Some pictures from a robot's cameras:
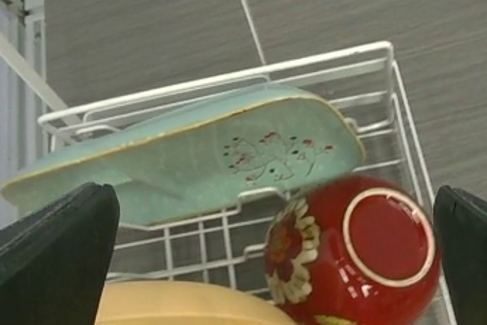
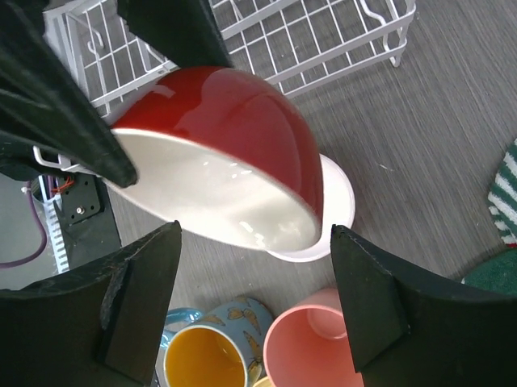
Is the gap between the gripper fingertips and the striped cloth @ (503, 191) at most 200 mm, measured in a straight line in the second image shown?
Nope
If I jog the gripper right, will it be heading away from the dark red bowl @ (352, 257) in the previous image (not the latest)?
Nope
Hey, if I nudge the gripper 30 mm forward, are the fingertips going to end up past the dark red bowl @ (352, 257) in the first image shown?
Nope
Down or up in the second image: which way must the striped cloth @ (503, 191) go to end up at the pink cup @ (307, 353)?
Down
